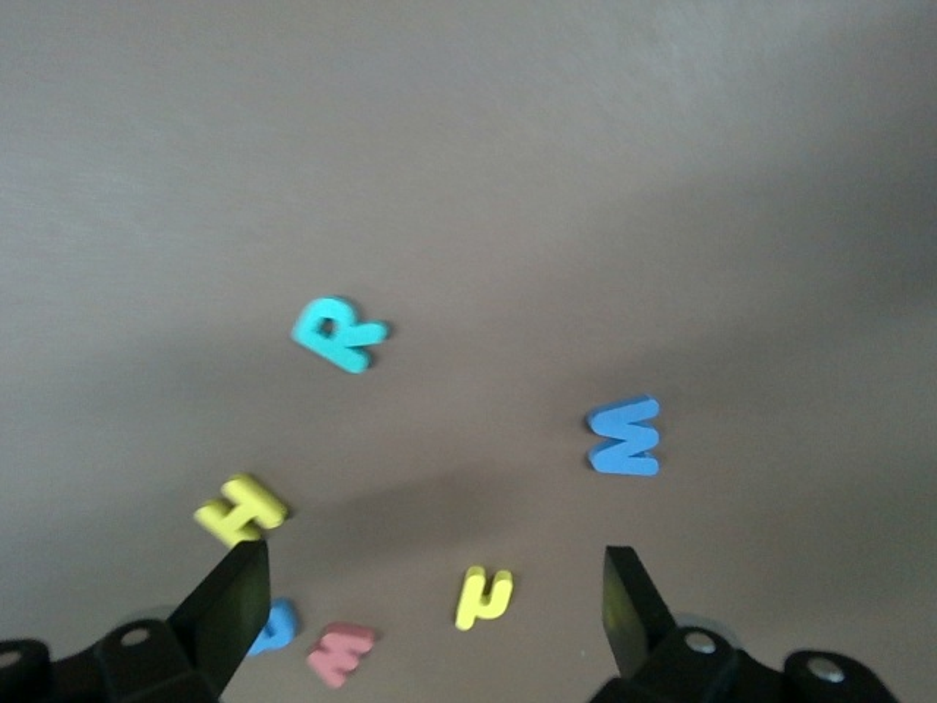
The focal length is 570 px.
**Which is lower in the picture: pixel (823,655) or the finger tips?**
Pixel (823,655) is lower in the picture.

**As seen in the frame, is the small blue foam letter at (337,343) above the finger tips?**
Yes.

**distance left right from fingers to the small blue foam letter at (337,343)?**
5.0 cm to the left to line up with the small blue foam letter at (337,343).

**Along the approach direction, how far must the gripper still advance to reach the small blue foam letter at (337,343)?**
About 9.2 cm along the axis.

